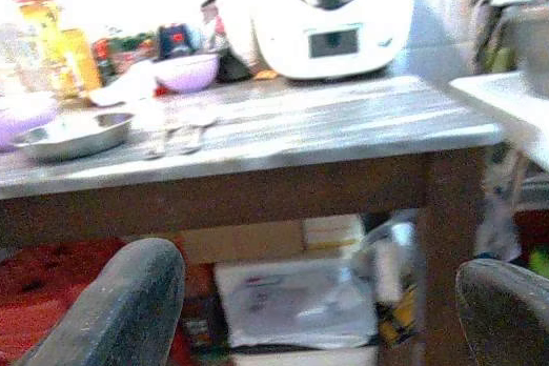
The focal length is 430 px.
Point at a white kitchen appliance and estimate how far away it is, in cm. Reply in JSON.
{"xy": [316, 34], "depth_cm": 78.6}
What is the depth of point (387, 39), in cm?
75.9
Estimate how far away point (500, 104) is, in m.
0.549
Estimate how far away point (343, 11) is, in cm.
78.7
